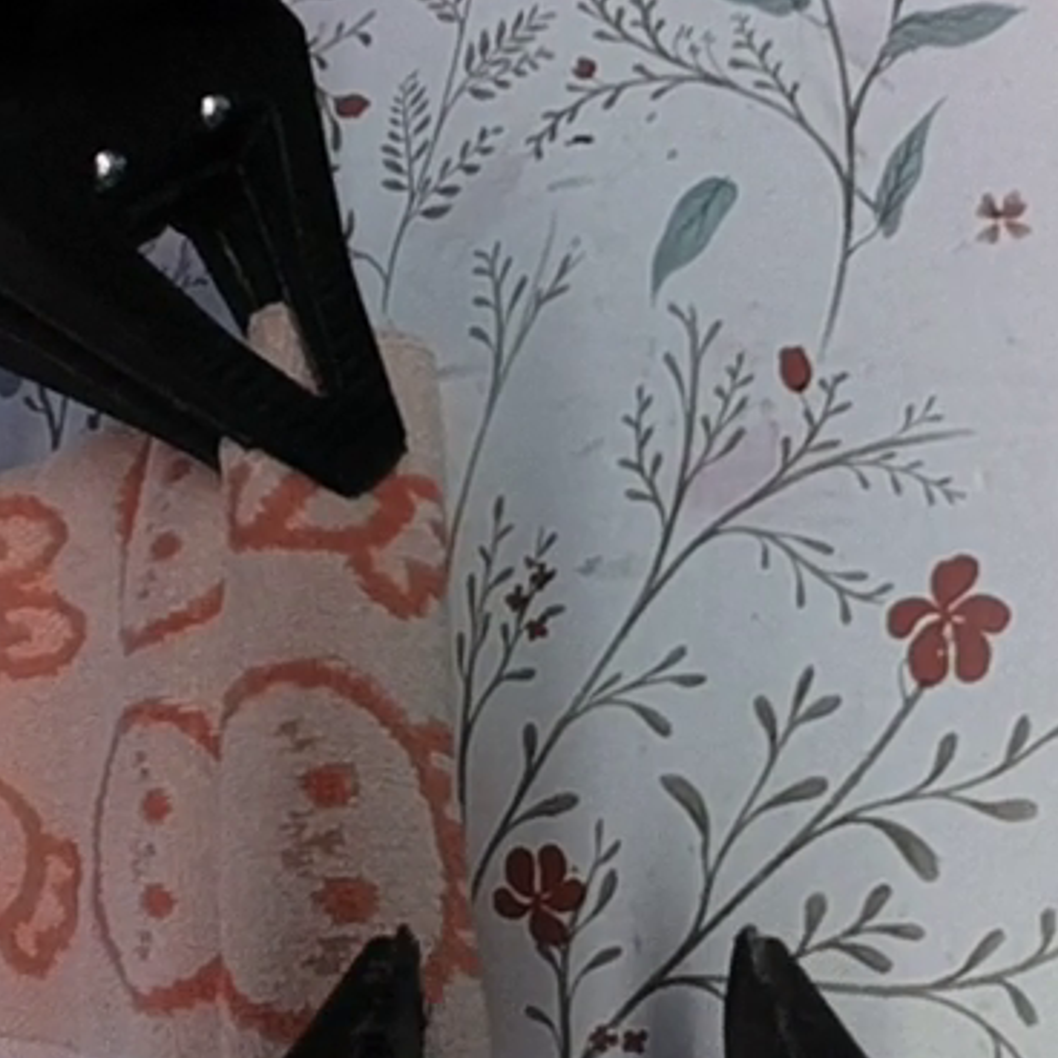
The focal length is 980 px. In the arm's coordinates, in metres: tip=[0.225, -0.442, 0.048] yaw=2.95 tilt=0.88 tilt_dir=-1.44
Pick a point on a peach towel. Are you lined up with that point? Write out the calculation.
Peach towel: at (156, 682)
Going straight down, the gripper lands at: (685, 941)
Offset right in the picture ≈ -0.082 m
Offset up in the picture ≈ 0.038 m
Picture right, in the arm's axes = (cos(yaw), sin(yaw)) = (cos(2.95), sin(2.95)) = (-0.982, 0.190)
Picture up, in the arm's axes = (-sin(yaw), cos(yaw)) = (-0.190, -0.982)
Move = offset right × picture right + offset up × picture up = -0.082 × (-0.982, 0.190) + 0.038 × (-0.190, -0.982) = (0.073, -0.053) m
New position = tip + move = (0.225, -0.442) + (0.073, -0.053) = (0.298, -0.495) m
Distance to move = √(0.073² + (-0.053)²) = 0.090 m
Lined up (within 0.02 m)? 0.090 ≥ 0.02, so no
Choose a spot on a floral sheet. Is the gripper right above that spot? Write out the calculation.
Floral sheet: at (930, 225)
Going straight down, the gripper lands at: (685, 941)
Offset right in the picture ≈ 0.049 m
Offset up in the picture ≈ 0.111 m
Picture right, in the arm's axes = (cos(yaw), sin(yaw)) = (cos(2.95), sin(2.95)) = (-0.982, 0.190)
Picture up, in the arm's axes = (-sin(yaw), cos(yaw)) = (-0.190, -0.982)
Move = offset right × picture right + offset up × picture up = 0.049 × (-0.982, 0.190) + 0.111 × (-0.190, -0.982) = (-0.069, -0.100) m
New position = tip + move = (0.225, -0.442) + (-0.069, -0.100) = (0.156, -0.542) m
Distance to move = √((-0.069)² + (-0.100)²) = 0.121 m
Lined up (within 0.02 m)? 0.121 ≥ 0.02, so no
